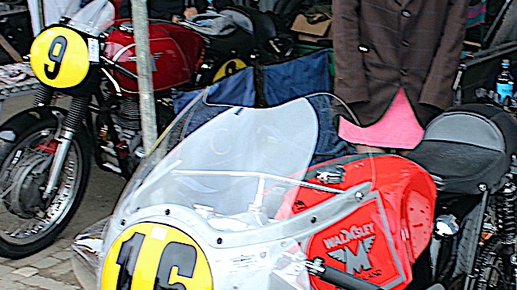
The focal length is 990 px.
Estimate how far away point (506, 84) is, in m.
5.79
